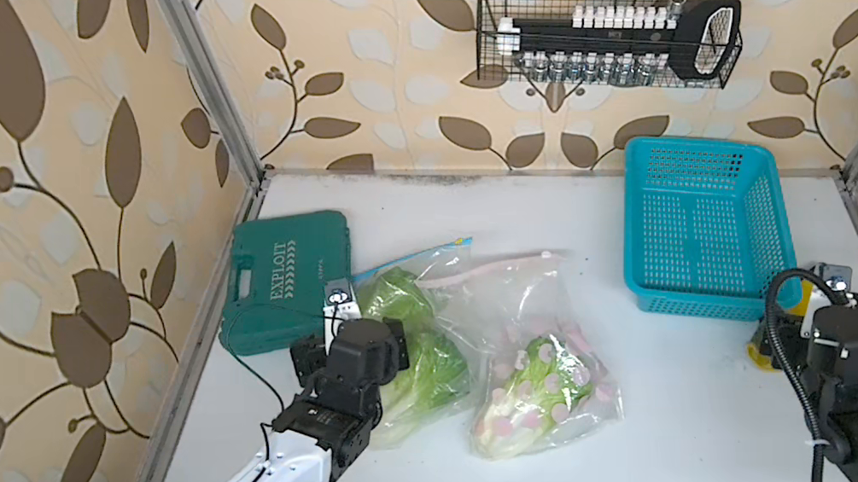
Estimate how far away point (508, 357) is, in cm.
85.0
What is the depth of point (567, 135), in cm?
119.7
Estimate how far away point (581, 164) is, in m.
1.259
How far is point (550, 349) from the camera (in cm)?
85.5
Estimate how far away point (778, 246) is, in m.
1.006
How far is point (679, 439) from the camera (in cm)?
88.9
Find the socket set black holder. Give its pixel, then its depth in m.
(697, 35), 0.849 m
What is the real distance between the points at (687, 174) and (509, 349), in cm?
52.9
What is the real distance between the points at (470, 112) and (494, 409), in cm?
54.7
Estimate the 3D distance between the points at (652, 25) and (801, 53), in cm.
37.4
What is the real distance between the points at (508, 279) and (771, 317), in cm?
38.8
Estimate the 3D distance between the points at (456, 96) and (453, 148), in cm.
13.0
